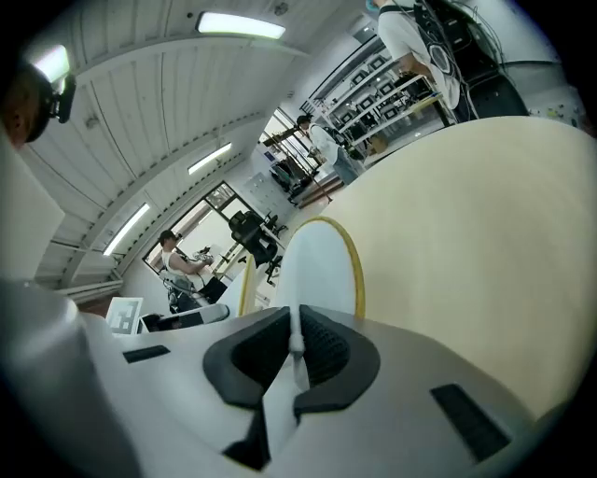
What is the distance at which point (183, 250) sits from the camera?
345.6 cm

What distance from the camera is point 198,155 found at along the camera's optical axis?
8.134 feet

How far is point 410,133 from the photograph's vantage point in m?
1.712

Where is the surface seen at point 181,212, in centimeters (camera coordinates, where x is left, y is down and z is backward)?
(314.5, -67.0, -331.8)

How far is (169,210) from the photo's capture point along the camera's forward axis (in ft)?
9.913

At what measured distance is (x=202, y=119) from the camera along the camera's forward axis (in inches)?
69.13

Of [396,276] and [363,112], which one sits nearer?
[396,276]

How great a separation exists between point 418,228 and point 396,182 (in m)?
0.224

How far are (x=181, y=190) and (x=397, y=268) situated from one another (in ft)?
14.414

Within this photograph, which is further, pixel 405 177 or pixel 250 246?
pixel 250 246

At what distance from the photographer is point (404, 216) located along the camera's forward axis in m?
0.286

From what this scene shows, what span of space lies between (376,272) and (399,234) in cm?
10.0

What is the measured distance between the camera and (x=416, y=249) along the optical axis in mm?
216

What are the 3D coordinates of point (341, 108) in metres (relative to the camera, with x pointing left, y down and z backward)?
(-0.895, -2.412, -2.071)

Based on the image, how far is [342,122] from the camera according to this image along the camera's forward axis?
2.252 metres

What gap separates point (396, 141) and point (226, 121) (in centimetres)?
337.5

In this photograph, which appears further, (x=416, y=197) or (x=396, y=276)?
(x=416, y=197)

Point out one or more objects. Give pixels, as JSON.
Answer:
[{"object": "table", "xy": [484, 244]}]
